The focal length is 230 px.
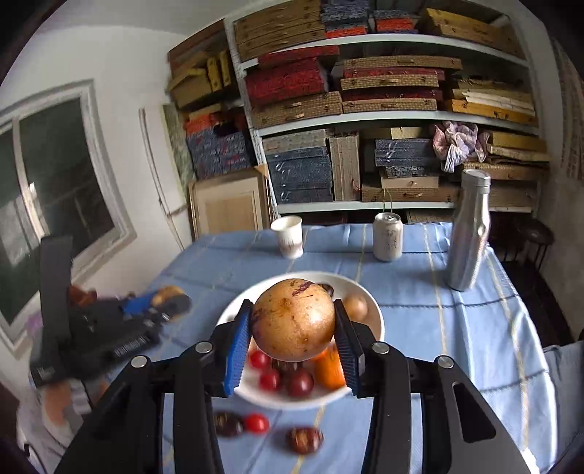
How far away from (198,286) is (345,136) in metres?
1.119

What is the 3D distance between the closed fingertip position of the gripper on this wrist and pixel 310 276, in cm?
28.6

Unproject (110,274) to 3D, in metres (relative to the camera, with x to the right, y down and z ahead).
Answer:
(-1.091, 0.150, 1.005)

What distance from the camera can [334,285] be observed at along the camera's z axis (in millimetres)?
386

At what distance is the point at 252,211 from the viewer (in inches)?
54.85

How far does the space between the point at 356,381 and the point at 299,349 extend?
38 millimetres

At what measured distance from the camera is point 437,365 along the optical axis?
63 millimetres

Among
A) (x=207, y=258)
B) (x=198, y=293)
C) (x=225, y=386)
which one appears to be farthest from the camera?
(x=207, y=258)

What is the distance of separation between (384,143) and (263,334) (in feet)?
4.122

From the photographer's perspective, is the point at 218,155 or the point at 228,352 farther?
the point at 218,155

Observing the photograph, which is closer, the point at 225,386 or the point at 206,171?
the point at 225,386

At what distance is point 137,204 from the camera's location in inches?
46.74

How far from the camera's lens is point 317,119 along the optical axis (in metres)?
1.093

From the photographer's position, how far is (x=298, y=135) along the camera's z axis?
3.973 feet

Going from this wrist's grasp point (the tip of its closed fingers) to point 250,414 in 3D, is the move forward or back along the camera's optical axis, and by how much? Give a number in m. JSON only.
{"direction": "forward", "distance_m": 0.080}

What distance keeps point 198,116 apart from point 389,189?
1.433m

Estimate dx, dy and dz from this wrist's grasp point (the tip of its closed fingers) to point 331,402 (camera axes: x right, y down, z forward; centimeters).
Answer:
(4.6, 15.6, 10.2)

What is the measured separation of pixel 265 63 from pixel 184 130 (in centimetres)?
88.6

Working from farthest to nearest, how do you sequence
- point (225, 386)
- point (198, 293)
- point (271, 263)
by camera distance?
point (271, 263)
point (198, 293)
point (225, 386)

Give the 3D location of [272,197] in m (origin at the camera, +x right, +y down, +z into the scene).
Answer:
(-0.136, -0.332, 1.418)

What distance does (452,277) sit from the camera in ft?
1.092

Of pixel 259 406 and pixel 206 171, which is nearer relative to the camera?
pixel 259 406

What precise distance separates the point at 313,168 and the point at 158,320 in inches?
50.29

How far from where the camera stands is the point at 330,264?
48.7cm

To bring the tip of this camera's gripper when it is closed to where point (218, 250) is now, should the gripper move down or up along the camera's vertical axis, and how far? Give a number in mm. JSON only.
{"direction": "up", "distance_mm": 32}

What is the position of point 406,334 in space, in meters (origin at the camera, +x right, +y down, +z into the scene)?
(0.170, 0.129, 0.290)

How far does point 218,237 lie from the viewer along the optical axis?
722 mm
